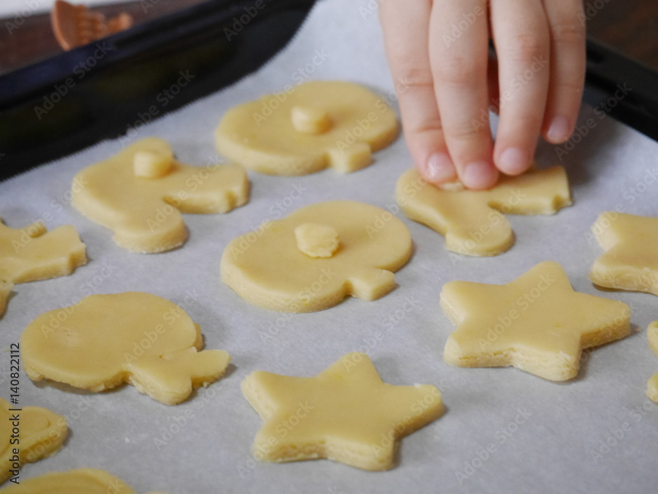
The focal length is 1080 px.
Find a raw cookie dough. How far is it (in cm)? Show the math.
Pixel: (121, 346)
Edge pixels: (20, 339), (227, 356)
Span in the image = sqrt((227 - 20)^2 + (356 - 339)^2) = 208 px
True span ≈ 5.0 cm
Depth = focal length * true span / span in the image = 1080 * 5.0 / 208 = 26.0 cm
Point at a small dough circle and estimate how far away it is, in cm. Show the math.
Pixel: (316, 239)
Edge pixels: (295, 233), (337, 245)
Span in the image = sqrt((337 - 295)^2 + (245 - 233)^2) = 44 px
True span ≈ 1.2 cm
Depth = focal length * true span / span in the image = 1080 * 1.2 / 44 = 29.5 cm
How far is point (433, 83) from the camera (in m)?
0.303
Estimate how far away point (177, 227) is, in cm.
29.4
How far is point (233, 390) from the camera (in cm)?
25.2
